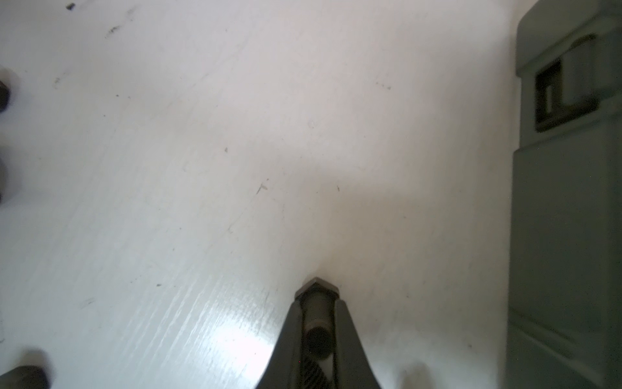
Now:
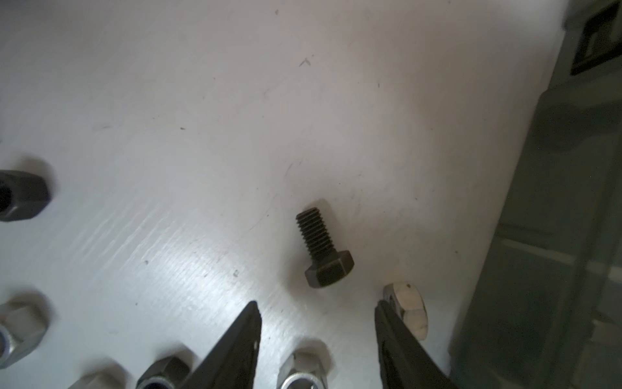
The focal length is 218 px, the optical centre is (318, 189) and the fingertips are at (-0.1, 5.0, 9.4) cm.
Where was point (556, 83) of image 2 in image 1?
[527, 143]
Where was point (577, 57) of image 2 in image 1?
[538, 114]
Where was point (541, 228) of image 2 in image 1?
[557, 325]
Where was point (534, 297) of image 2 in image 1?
out of view
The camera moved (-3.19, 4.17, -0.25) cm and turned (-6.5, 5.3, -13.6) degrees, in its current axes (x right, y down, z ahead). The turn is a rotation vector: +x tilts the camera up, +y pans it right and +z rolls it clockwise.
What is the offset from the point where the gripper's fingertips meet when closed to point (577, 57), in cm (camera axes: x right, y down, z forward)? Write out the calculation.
In image 1: (538, 114)
Lens distortion: small
Corrected for the turn = (538, 114) rotated by (6.5, -5.3, 13.6) degrees = (520, 143)
Shift in y = 143 - 57 = 86 px
Pixels from centre = 143 - 189 = -46 px
Depth = (focal length × move down - pixels from centre × move ahead) / shift = (218 × 4.17 - (-46) × (-0.25)) / 86 = (909.06 - 11.5) / 86 = 897.56 / 86 = 10.4 cm
Right of the camera ≈ 12.4 cm
Down from the camera ≈ -5.9 cm
From the fingertips = (right, down, depth) - fingertips = (12.4, -5.9, 10.4) - (-0.1, 5.0, 9.4) = (12.5, -10.9, 1.0) cm
Would the fingertips close on that exact spot? no
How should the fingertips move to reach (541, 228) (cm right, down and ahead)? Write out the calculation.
In image 1: (557, 325)
Lens distortion: small
Corrected for the turn = (557, 325) rotated by (6.5, -5.3, 13.6) degrees = (474, 325)
Shift in y = 325 - 228 = 97 px
Pixels from centre = 325 - 189 = 136 px
Depth = (focal length × move down - pixels from centre × move ahead) / shift = (218 × 4.17 - 136 × (-0.25)) / 97 = (909.06 - (-34)) / 97 = 943.06 / 97 = 9.7 cm
Right of the camera = (x - centre x) × depth / focal length = (541 - 318) × 9.7 / 218 = 9.9 cm
Down from the camera = (y - centre y) × depth / focal length = (228 - 189) × 9.7 / 218 = 1.7 cm
From the fingertips = (right, down, depth) - fingertips = (9.9, 1.7, 9.7) - (-0.1, 5.0, 9.4) = (10.0, -3.3, 0.3) cm
Would the fingertips close on that exact spot? no
